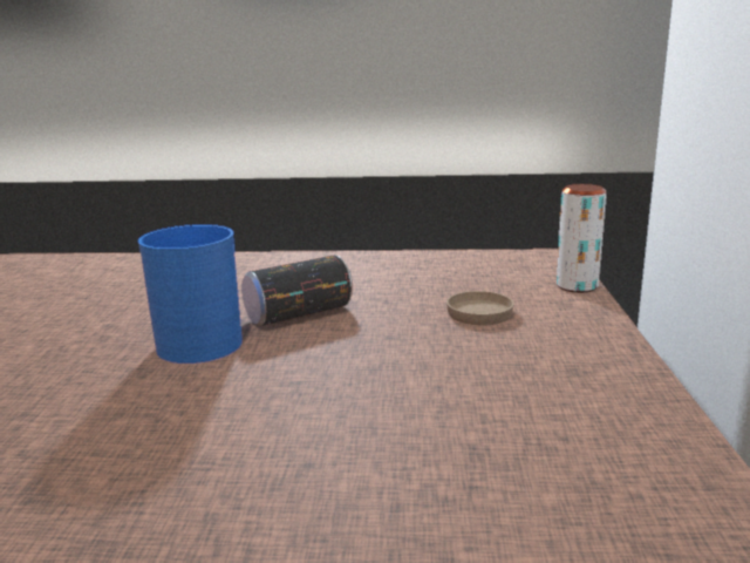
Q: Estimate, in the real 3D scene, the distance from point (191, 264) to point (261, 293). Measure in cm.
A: 11.1 cm
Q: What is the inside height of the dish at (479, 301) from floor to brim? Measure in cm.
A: 1.1 cm
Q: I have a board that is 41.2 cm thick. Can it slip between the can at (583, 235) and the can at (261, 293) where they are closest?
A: no
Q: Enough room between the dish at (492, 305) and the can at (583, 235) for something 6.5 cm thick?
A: yes
